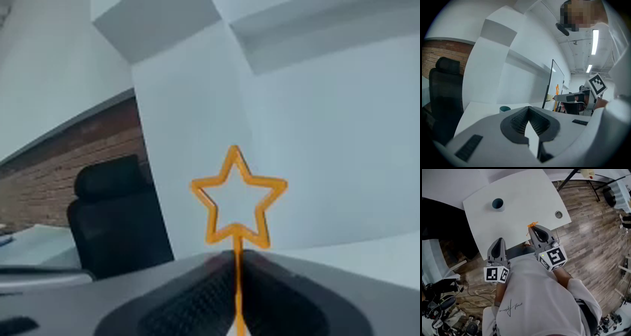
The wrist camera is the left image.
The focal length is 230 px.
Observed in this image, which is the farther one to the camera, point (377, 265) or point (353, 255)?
point (353, 255)

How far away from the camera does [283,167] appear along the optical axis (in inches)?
30.16

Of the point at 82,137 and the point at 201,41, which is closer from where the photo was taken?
the point at 201,41

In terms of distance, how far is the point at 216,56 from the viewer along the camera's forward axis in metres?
0.626

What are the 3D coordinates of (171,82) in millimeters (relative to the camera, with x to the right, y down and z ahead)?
(-131, -278, 716)

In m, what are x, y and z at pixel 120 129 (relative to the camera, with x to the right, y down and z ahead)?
(-0.458, -0.188, 1.123)

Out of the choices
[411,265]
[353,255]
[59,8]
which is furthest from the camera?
[59,8]

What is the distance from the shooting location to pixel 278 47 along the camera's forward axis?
690 millimetres

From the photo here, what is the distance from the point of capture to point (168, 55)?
70.4 centimetres

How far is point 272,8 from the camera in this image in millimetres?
547

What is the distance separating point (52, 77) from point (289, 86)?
1.305m

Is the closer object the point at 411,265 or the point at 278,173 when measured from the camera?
the point at 411,265

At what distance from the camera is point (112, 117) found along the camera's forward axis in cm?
113.3

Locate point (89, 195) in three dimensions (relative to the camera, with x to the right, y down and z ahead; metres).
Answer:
(-0.537, 0.131, 0.984)

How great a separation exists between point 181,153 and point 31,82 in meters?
1.358

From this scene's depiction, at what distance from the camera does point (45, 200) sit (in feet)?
5.485

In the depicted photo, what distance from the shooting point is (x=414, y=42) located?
1.573 ft

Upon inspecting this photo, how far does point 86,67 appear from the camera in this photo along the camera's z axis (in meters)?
0.989

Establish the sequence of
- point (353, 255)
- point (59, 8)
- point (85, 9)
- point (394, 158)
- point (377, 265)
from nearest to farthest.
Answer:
point (377, 265) < point (353, 255) < point (394, 158) < point (85, 9) < point (59, 8)

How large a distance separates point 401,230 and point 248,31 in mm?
865

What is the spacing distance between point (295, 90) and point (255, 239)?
2.319 ft

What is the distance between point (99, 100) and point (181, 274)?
1.068 meters

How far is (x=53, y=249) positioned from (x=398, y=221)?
1.562 metres
